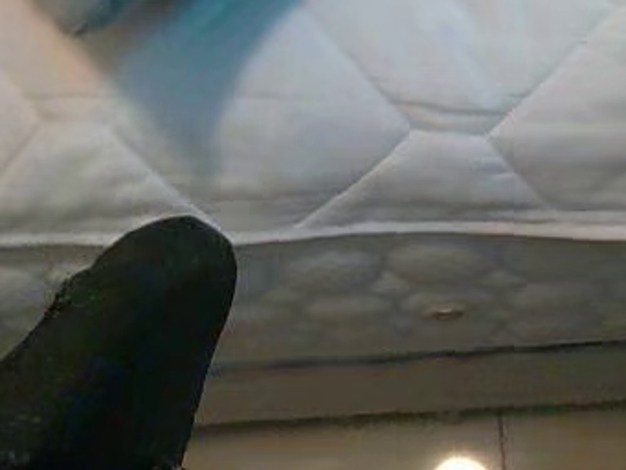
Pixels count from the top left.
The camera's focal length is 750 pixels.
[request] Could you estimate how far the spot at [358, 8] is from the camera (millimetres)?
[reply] 360 mm
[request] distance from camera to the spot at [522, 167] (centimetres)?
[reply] 35.5 cm
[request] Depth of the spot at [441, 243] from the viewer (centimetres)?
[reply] 40.7 cm
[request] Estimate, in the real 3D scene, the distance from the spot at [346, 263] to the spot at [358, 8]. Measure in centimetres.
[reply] 14.6 cm
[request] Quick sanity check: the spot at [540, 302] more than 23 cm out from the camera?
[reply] Yes
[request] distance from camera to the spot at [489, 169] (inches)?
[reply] 14.1 in
